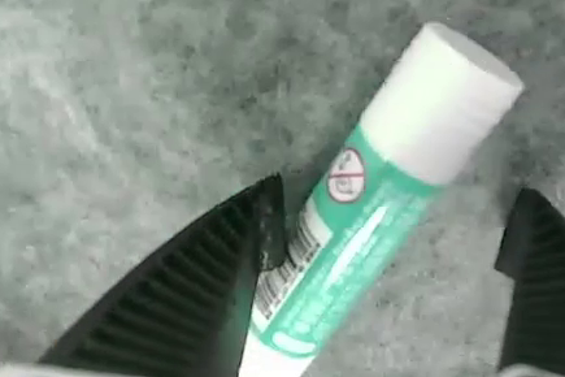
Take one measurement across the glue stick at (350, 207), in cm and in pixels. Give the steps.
True size ≈ 2.0 cm
Opposite edges: (319, 184), (400, 245)
Size in pixels = √((400 − 319)² + (245 − 184)²) = 101 px
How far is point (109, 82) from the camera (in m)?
0.120
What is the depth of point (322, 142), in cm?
12.1
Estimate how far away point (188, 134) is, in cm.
12.3
